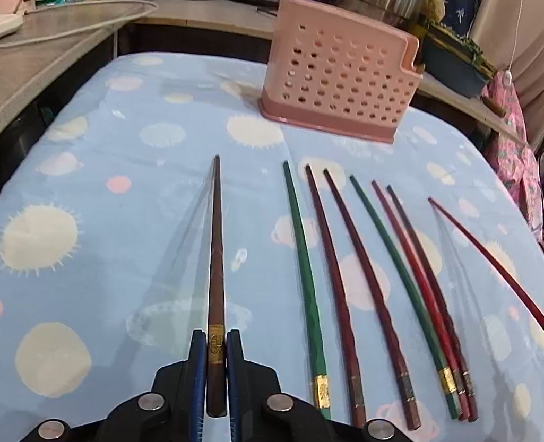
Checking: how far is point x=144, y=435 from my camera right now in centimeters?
5.7 cm.
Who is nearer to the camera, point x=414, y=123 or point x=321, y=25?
Point x=321, y=25.
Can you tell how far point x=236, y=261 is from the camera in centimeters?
22.2 cm.
